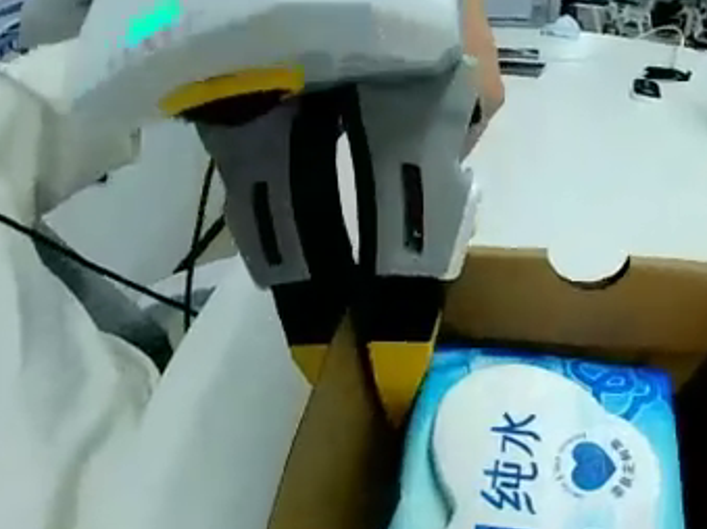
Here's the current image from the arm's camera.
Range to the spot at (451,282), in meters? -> 0.155
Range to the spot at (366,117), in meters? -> 0.117
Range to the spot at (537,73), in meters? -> 0.689
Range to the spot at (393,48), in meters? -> 0.074
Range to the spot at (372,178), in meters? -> 0.125
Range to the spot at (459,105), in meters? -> 0.108
